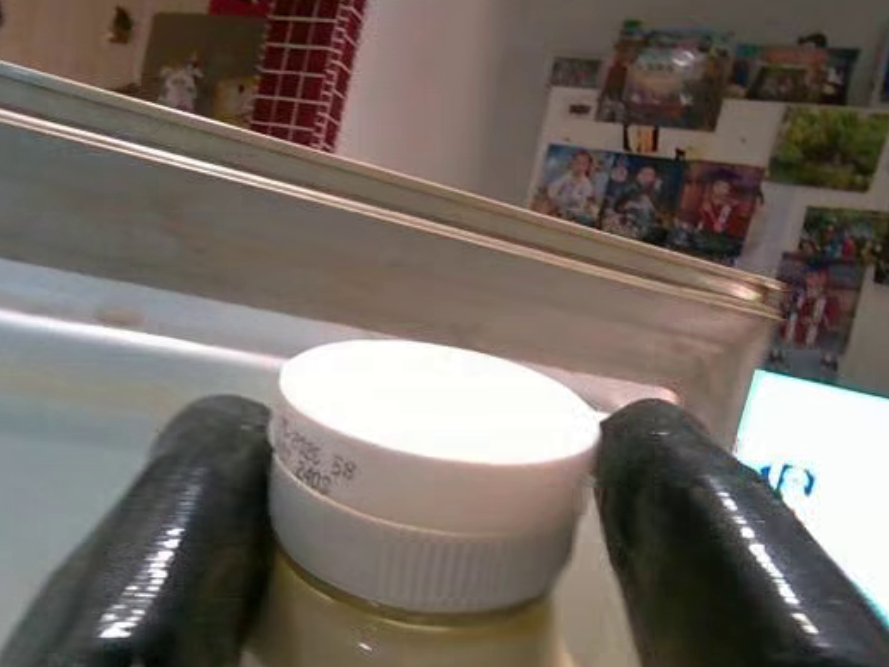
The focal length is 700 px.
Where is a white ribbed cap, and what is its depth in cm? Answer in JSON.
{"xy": [431, 469], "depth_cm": 6.7}
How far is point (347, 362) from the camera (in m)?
0.096
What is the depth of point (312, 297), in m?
0.153
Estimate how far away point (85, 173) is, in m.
0.132
